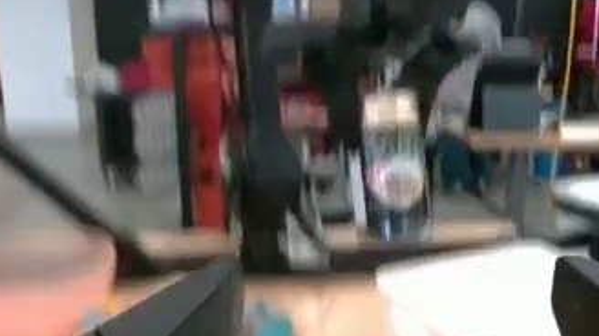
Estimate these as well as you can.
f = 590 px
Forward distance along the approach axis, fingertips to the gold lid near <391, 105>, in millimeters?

352

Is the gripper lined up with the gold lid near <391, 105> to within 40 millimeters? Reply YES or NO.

NO

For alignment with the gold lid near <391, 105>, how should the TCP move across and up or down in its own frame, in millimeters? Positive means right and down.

(29, 51)

